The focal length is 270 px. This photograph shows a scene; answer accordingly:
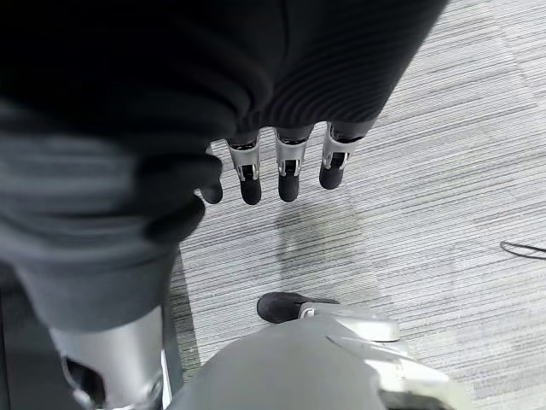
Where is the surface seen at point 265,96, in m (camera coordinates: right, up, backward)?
(0.002, 0.033, -0.075)

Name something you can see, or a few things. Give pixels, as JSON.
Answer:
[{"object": "grey floor", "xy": [444, 172]}]

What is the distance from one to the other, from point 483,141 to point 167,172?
0.72 metres

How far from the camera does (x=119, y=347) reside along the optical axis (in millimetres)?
75

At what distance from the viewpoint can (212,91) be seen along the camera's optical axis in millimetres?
60

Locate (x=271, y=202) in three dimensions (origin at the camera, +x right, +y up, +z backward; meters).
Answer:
(0.026, 0.034, -0.600)

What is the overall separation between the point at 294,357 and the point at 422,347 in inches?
21.23

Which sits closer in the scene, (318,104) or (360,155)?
(318,104)

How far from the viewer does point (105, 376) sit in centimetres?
9.2

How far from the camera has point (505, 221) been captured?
0.55 metres

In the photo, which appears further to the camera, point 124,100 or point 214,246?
point 214,246

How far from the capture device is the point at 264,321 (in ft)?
1.83

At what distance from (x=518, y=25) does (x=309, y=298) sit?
76.1 centimetres

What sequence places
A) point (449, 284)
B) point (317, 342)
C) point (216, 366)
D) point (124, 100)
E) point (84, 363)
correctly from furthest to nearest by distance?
point (449, 284) → point (317, 342) → point (216, 366) → point (84, 363) → point (124, 100)

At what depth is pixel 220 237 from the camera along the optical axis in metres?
0.60

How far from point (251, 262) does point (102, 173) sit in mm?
542

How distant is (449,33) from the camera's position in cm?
61.0

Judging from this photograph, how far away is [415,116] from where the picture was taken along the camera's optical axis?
1.945 feet
